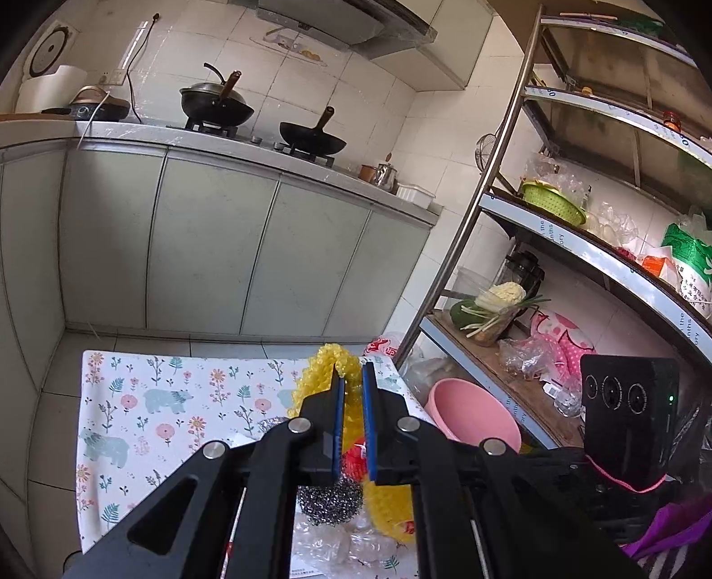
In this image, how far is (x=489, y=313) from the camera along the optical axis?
2.222 ft

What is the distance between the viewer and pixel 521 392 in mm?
535

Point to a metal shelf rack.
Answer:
[595, 249]

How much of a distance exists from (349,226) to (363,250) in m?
0.131

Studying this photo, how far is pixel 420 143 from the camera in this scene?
1.404m

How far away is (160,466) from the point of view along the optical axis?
18.2 centimetres

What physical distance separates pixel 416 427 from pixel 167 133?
90.1 cm

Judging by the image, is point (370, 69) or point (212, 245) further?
point (370, 69)

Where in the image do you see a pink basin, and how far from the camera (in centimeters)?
(473, 412), 55.1 centimeters

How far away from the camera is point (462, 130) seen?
1184 mm

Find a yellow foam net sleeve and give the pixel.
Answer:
[320,363]

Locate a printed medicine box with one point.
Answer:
(307, 574)

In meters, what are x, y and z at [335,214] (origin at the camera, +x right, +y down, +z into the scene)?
(-0.075, -0.283, 1.016)

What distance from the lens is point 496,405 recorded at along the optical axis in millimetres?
522

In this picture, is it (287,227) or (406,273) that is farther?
(406,273)

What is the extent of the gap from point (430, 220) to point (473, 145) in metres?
0.450

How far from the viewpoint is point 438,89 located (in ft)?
4.246

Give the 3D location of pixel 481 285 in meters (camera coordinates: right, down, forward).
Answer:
(0.332, -0.014, 0.685)

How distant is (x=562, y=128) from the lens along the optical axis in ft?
2.088

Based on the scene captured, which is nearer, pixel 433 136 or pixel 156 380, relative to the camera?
pixel 156 380

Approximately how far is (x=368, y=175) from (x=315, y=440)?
150.5cm
